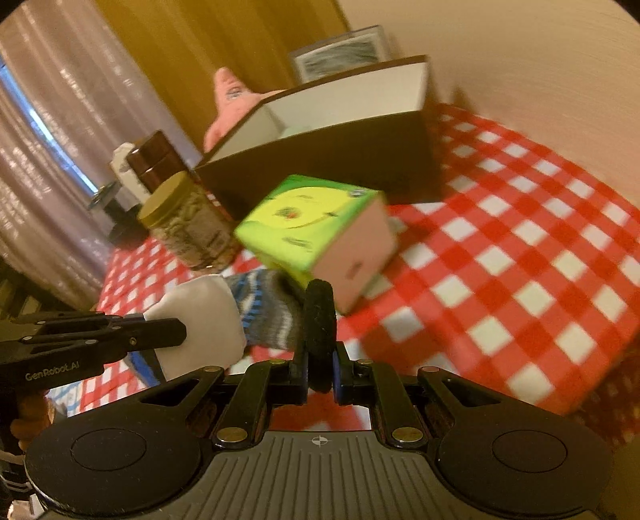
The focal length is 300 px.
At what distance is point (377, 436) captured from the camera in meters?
0.062

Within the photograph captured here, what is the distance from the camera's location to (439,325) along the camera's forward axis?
0.237 m

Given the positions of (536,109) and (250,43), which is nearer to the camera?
(536,109)

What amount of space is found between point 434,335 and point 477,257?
90 mm

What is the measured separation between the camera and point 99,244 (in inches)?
60.04

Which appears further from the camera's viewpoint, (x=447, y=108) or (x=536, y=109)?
(x=447, y=108)

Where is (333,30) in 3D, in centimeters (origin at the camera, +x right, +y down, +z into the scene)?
(3.5, -63.1, 57.6)

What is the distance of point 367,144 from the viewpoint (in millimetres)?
289

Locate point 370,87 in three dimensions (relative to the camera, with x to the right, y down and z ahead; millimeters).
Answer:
(89, -329, 442)

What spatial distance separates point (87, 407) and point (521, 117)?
828 millimetres

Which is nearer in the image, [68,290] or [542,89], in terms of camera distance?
[542,89]

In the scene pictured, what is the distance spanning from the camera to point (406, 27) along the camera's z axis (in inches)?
16.00

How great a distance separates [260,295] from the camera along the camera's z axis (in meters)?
0.319

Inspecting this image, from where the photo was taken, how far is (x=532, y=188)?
273mm

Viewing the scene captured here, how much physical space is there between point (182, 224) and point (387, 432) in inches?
14.66

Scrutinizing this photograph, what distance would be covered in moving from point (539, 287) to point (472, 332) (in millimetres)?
77

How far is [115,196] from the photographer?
57.4cm

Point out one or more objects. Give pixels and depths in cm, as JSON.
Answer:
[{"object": "red-and-white checked tablecloth", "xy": [520, 260], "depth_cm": 23.4}, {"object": "grey-and-blue striped sock", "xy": [268, 316], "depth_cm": 29.5}]
